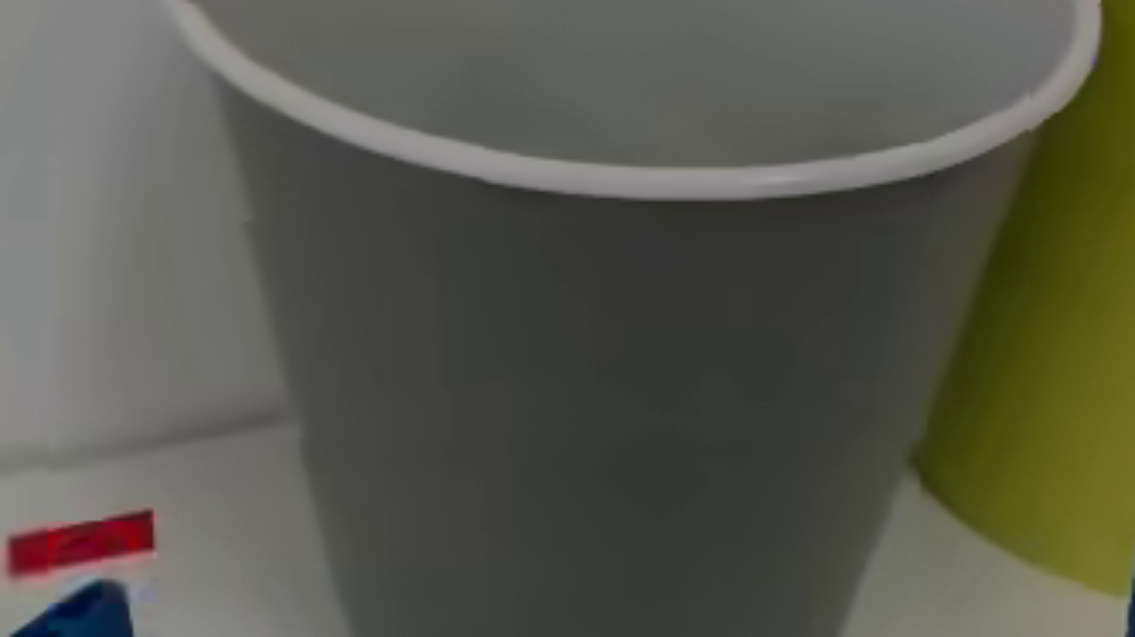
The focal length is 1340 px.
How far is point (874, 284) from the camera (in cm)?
26.4
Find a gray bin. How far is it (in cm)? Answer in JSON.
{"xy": [611, 263], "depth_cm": 24.0}
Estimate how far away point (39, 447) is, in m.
0.470
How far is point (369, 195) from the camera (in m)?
0.243
